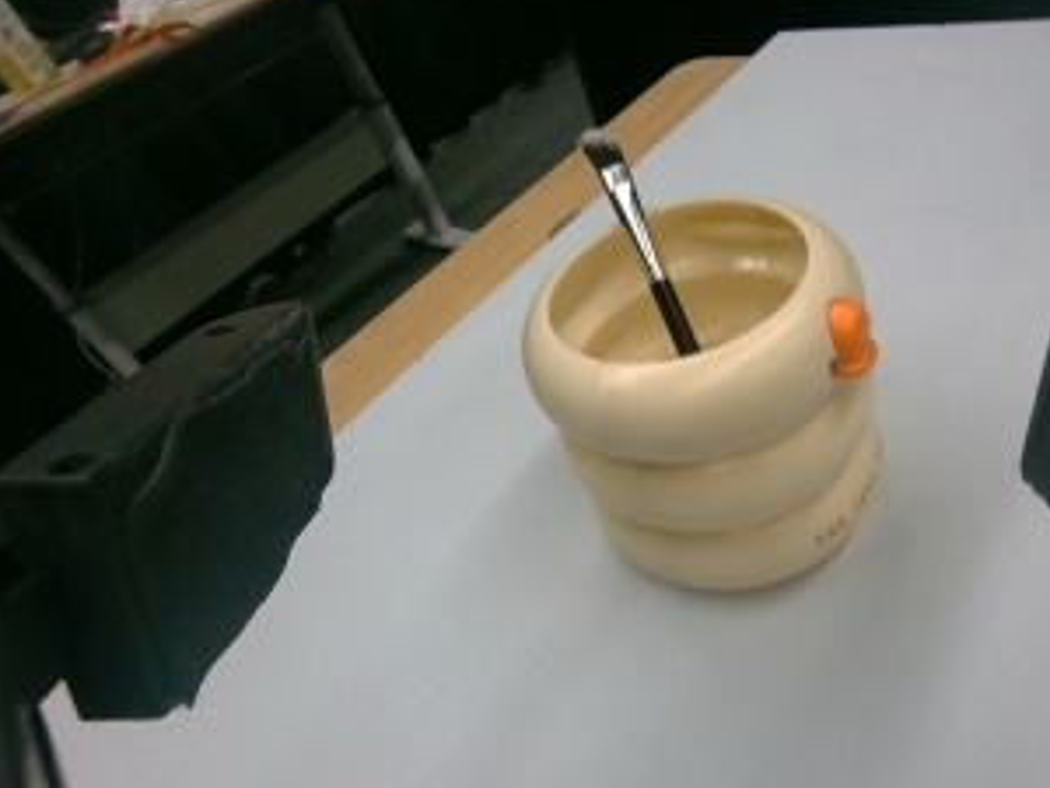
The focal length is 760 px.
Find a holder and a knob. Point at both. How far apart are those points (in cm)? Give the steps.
Holder: at (705, 408), depth ≈ 19.4 cm
Knob: at (852, 337), depth ≈ 19.8 cm
Difference across the image ≈ 4.3 cm
Depth difference = 19.8 - 19.4 = 0.4 cm
Total distance = √(difference across the image² + depth difference²) = √(4.3² + 0.4²) = 4.3 cm
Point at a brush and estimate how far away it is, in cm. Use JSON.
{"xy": [642, 243], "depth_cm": 24.1}
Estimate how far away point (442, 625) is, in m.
0.279
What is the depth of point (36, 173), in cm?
140.2
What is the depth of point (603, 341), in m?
0.269
